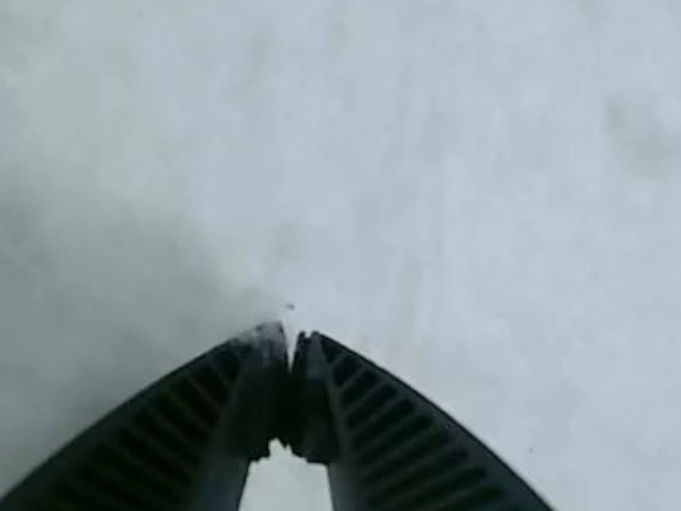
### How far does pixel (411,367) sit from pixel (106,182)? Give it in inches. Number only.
2.6

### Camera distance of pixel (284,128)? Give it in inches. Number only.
5.9

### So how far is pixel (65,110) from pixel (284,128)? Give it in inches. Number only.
1.5

